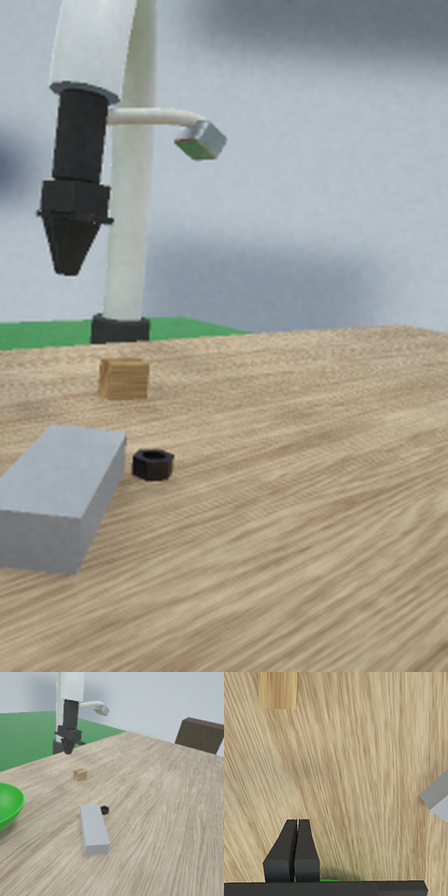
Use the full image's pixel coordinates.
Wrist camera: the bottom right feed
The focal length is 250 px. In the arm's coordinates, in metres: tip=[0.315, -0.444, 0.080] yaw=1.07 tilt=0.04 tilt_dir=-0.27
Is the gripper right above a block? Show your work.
Block: pixel (278, 680)
Going straight down, the gripper lands at: (302, 749)
Error right in the image ≈ -0.017 m
Error up in the image ≈ 0.076 m
Image right, in the arm's axes = (cos(yaw), sin(yaw)) = (cos(1.07), sin(1.07)) = (0.480, 0.877)
Image up, in the arm's axes = (-sin(yaw), cos(yaw)) = (-0.877, 0.480)
Move = error right × image right + error up × image up = -0.017 × (0.480, 0.877) + 0.076 × (-0.877, 0.480) = (-0.075, 0.022) m
New position = tip + move = (0.315, -0.444) + (-0.075, 0.022) = (0.240, -0.422) m
Length of the move = √((-0.075)² + 0.022²) = 0.078 m
Lined up (within 0.02 m)? 0.078 ≥ 0.02, so no
